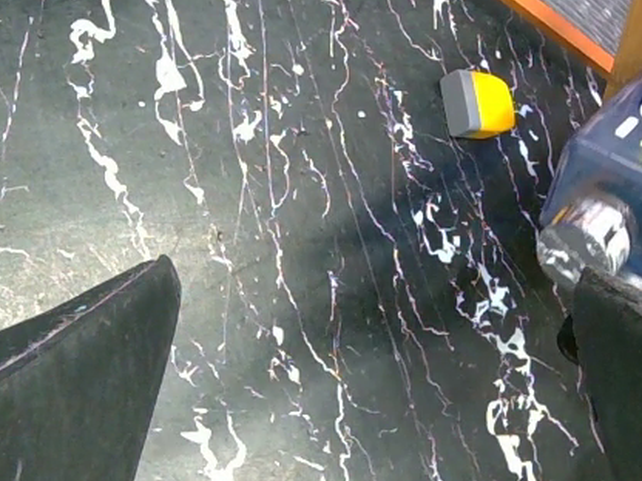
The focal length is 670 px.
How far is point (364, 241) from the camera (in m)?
0.392
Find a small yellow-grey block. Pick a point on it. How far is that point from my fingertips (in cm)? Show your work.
Where the fingertips would meet: at (369, 275), depth ≈ 14.9 cm
Small yellow-grey block: at (476, 93), depth ≈ 45.0 cm
Forward = object depth − fingertip depth = 45.0 − 14.9 = 30.1 cm
Right of the fingertips ≈ 6.7 cm
Down from the fingertips ≈ -8.7 cm
Straight-line distance = √(forward² + right² + down²) = √(30.1² + 6.7² + (-8.7)²) = 32.0 cm
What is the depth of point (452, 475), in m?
0.390
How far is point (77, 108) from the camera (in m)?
0.308
